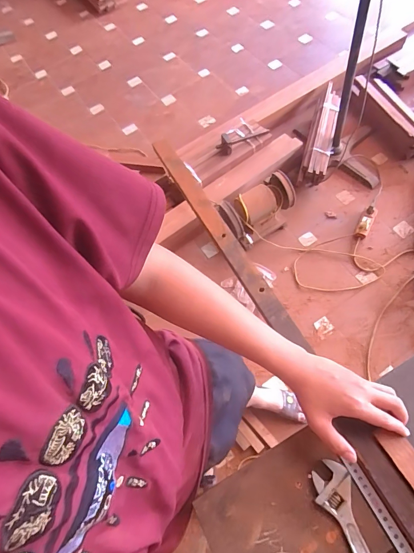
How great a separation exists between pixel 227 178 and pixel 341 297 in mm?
757

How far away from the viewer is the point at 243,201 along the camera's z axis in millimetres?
1465

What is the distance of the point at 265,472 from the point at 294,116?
1.894m

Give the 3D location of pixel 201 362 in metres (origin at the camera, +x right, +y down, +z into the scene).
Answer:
(-0.004, 0.132, 0.530)

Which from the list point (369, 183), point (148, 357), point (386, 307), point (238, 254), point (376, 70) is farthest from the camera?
point (376, 70)

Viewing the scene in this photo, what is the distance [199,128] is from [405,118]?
3.621 feet

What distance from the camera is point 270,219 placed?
1.557m

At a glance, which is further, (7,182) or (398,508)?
(398,508)

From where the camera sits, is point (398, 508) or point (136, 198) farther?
point (398, 508)

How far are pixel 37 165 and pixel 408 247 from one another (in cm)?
162.3

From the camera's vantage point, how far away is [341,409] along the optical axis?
0.400 m

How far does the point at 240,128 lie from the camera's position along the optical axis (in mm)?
1689

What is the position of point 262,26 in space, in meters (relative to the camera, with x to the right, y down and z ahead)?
(0.411, -1.722, 2.397)

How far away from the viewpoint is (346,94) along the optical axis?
1.525 m

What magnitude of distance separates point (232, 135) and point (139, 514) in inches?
64.79

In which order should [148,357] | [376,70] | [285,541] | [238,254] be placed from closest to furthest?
[148,357] → [285,541] → [238,254] → [376,70]

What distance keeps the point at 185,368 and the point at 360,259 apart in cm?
124.3

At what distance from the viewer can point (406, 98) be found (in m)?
1.936

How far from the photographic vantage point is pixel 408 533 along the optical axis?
0.373 meters

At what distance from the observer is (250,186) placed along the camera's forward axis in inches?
59.74

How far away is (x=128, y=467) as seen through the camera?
311 mm

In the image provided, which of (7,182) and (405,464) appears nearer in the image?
(7,182)

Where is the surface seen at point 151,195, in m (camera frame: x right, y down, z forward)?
(-0.047, -0.074, 0.324)
